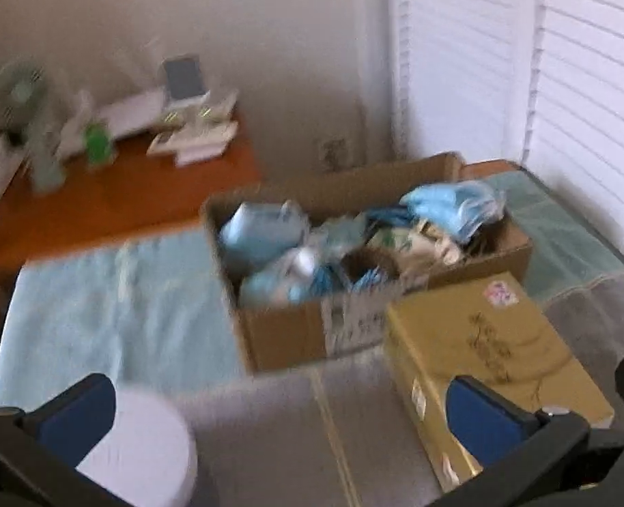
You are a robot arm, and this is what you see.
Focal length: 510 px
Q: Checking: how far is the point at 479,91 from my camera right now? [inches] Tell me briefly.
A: Along the camera's viewing axis, the point at 479,91 is 27.6 in out.
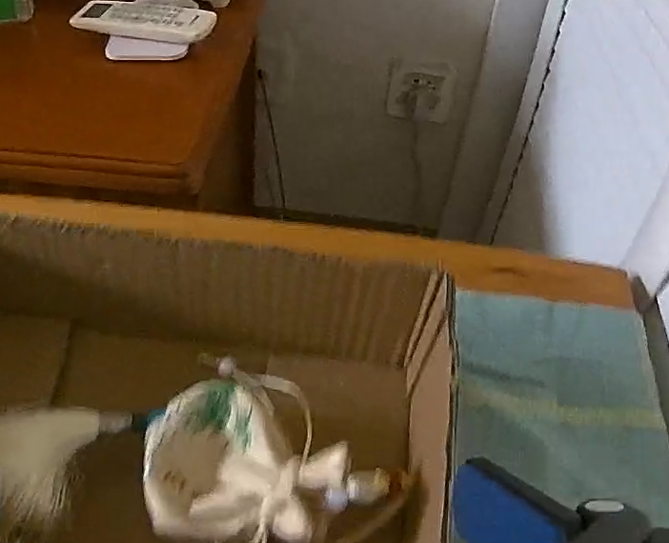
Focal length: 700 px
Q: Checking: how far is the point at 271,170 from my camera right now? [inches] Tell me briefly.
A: Along the camera's viewing axis, the point at 271,170 is 40.4 in out.
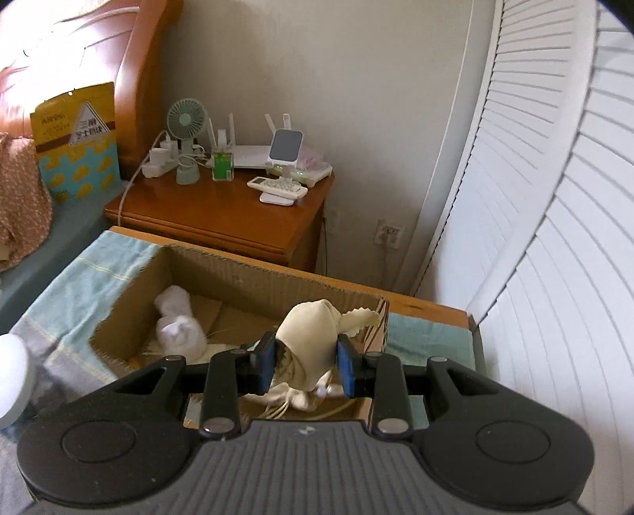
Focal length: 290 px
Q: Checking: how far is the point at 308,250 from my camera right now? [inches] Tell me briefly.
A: Along the camera's viewing axis, the point at 308,250 is 31.1 in out.
